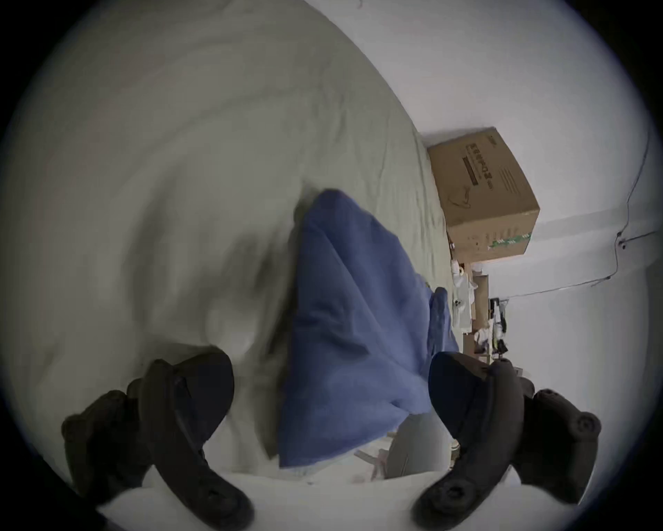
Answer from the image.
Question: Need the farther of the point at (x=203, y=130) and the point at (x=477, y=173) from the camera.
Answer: The point at (x=477, y=173).

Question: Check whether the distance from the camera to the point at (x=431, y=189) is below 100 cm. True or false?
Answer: True.

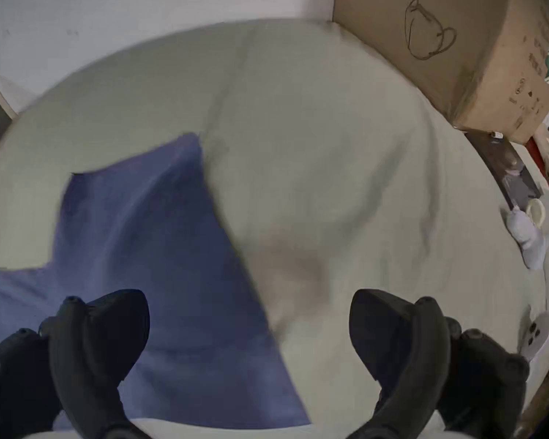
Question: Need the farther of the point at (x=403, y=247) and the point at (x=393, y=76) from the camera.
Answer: The point at (x=393, y=76).

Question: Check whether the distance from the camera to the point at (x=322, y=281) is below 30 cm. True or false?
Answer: True.

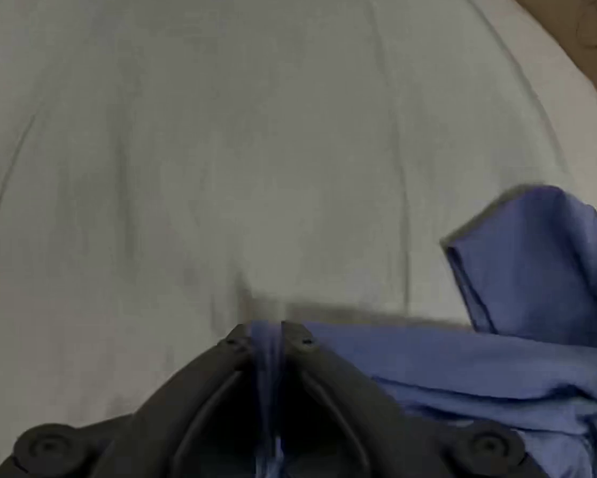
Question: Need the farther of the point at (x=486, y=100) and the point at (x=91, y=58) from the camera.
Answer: The point at (x=486, y=100).

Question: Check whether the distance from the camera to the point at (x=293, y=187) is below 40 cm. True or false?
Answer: True.

